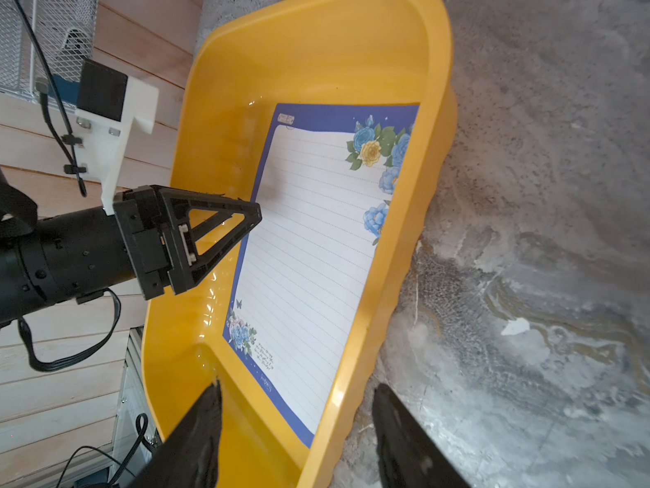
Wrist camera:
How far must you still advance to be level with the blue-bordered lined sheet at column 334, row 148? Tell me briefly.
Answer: Around 169 mm forward.
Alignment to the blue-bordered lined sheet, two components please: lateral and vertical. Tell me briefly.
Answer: Approximately 27 mm right and 52 mm up.
